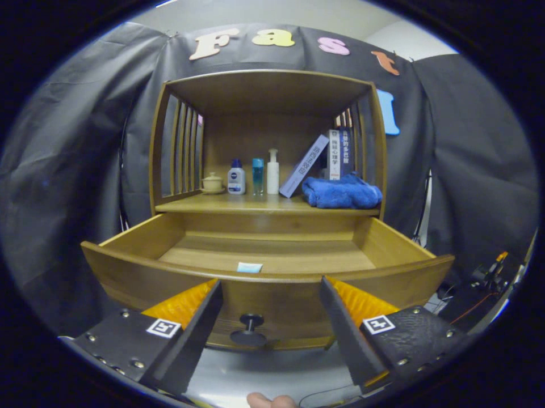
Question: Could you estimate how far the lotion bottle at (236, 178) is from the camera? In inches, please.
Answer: 25.0

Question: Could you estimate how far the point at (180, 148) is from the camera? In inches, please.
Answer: 20.0

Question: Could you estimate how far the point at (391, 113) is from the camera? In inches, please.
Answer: 28.3

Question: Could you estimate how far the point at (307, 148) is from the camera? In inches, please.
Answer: 28.0

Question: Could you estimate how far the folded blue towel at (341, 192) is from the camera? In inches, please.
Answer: 15.1

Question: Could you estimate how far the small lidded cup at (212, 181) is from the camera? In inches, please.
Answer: 24.6

